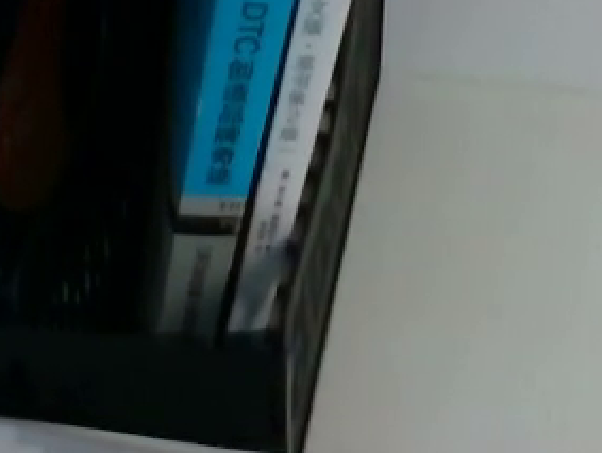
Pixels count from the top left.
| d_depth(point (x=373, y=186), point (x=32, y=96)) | 8.3 cm. |
